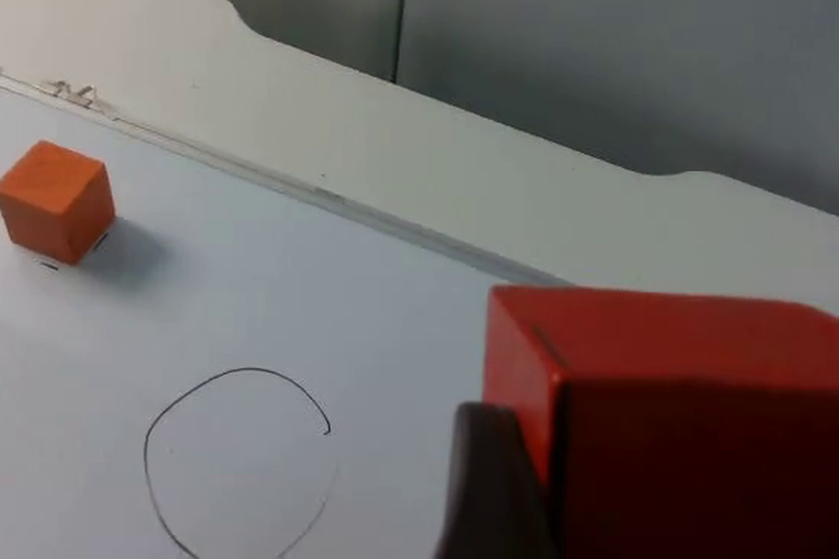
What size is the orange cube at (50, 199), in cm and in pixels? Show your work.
Real span ≈ 7.4 cm
Opposite edges: (0, 179), (109, 223)
Span in pixels = sqrt((109 - 0)^2 + (223 - 179)^2) = 118 px
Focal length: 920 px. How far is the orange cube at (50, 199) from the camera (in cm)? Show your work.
Depth = focal length * real span / span in pixels = 920 * 7.4 / 118 = 57.7 cm
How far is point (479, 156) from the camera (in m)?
0.702
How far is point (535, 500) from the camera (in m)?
0.092
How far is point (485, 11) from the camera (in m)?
0.737
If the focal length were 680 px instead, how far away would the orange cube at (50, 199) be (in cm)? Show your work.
Depth = focal length * real span / span in pixels = 680 * 7.4 / 118 = 42.6 cm
